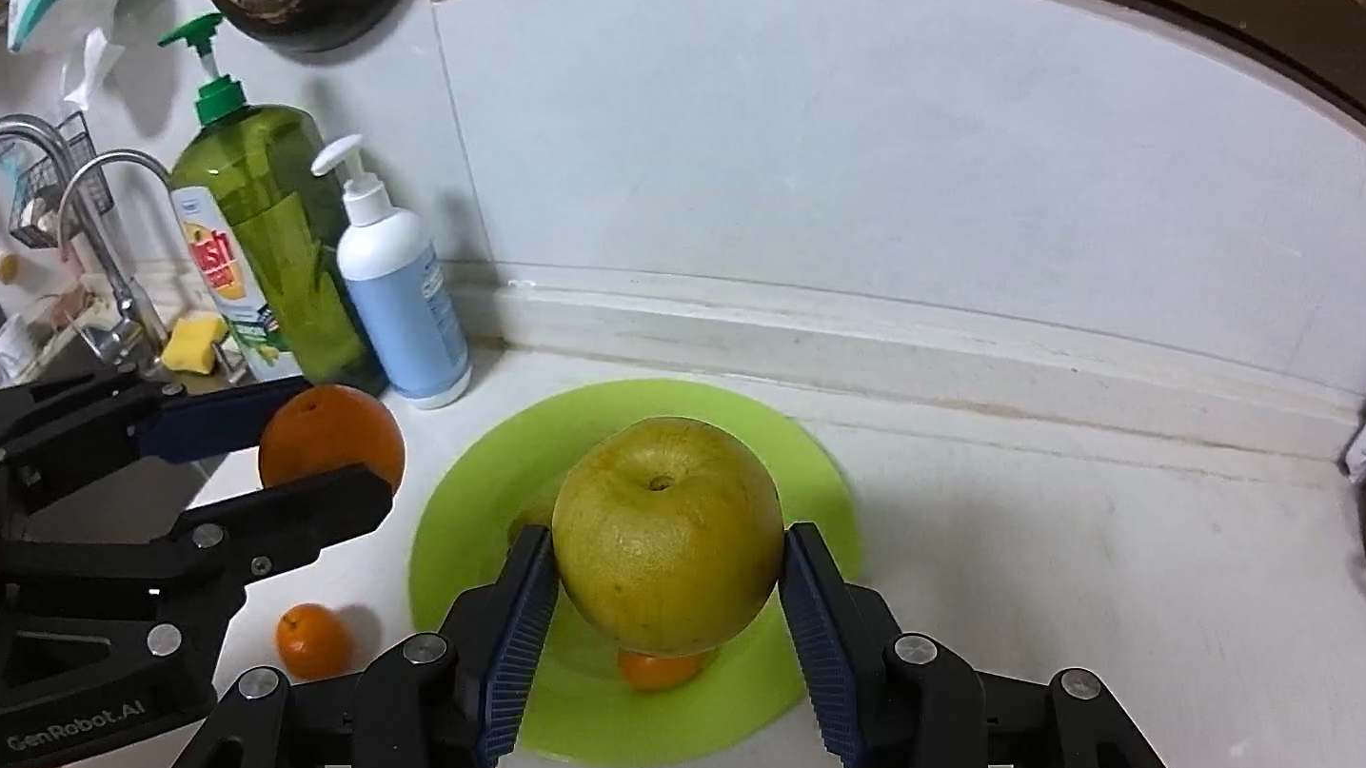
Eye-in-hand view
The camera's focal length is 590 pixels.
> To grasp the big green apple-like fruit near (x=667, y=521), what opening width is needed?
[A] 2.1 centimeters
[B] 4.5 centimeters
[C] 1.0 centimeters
[B]
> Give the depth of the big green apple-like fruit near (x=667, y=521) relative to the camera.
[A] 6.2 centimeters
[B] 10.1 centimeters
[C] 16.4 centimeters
[B]
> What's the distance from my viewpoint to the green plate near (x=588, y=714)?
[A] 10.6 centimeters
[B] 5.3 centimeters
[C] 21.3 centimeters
[C]
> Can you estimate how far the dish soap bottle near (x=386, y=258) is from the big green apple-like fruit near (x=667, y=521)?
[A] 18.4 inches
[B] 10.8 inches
[B]
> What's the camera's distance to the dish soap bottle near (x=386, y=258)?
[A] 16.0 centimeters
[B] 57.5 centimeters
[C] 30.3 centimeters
[C]
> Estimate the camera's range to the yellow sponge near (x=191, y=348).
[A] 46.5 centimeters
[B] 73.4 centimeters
[A]
